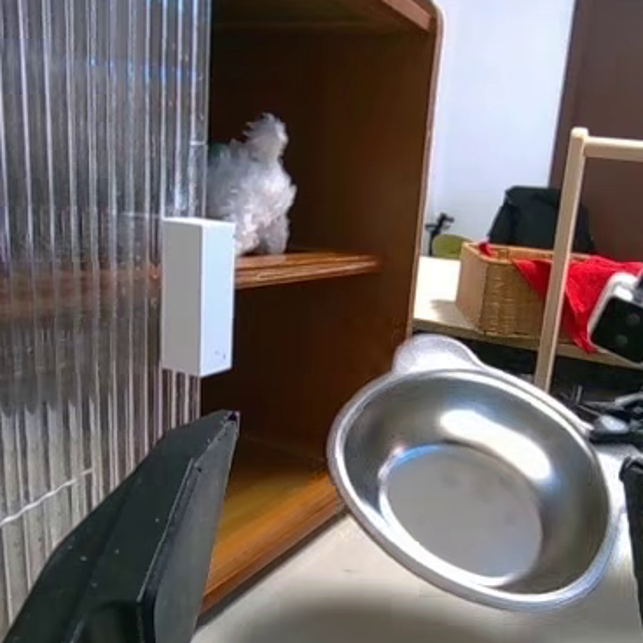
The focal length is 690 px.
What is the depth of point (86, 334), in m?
0.24
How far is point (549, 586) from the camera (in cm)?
30.1
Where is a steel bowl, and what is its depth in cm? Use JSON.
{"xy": [470, 476], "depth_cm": 35.7}
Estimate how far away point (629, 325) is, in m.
0.41
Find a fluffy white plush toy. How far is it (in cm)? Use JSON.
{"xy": [248, 191], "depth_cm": 36.5}
